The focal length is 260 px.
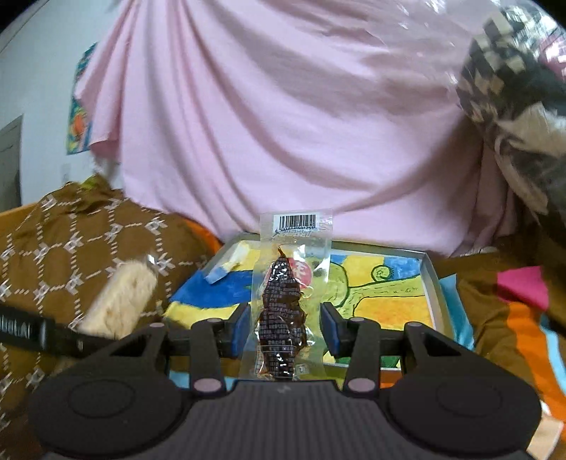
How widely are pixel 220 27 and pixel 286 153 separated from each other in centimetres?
33.1

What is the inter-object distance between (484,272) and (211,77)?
60.9cm

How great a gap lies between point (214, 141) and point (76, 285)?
0.352 m

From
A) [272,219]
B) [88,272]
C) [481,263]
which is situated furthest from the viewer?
[481,263]

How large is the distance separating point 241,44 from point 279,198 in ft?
1.102

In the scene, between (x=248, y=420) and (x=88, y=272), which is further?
(x=88, y=272)

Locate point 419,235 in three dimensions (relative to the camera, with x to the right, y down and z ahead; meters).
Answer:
(0.239, -0.018, 0.427)

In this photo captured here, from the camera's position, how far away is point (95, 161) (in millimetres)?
520

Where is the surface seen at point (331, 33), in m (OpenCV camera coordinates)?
(0.094, -0.437, 0.404)

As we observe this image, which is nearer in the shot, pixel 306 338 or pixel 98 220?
pixel 306 338

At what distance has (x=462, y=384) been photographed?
0.048 meters

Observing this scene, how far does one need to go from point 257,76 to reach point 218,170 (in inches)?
8.01

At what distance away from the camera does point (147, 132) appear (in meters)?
0.460

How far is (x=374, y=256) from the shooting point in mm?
448

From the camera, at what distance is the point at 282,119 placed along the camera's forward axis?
0.446m

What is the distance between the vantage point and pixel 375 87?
0.406m

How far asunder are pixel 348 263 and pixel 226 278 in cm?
21.2

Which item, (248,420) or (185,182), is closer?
(248,420)

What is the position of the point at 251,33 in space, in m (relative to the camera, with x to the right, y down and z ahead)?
(-0.068, -0.424, 0.393)

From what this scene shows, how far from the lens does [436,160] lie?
1.363 ft

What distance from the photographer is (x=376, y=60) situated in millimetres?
397

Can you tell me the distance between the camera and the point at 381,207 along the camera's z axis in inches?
17.76

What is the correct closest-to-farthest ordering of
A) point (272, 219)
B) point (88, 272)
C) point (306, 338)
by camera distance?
point (306, 338), point (272, 219), point (88, 272)
